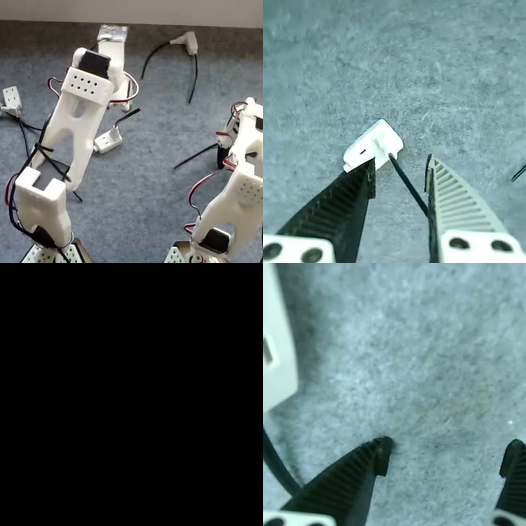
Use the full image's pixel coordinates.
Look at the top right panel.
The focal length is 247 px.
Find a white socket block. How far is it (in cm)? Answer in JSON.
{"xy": [373, 144], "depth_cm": 21.5}
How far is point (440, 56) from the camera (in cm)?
21.0
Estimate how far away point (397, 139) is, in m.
0.21
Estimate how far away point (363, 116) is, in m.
0.22
